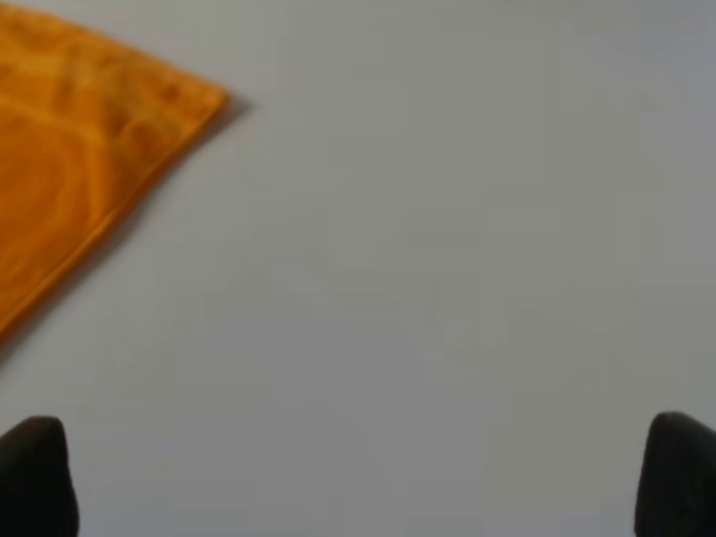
Input: In this picture, the towel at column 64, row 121 is left of the gripper or right?
Output: left
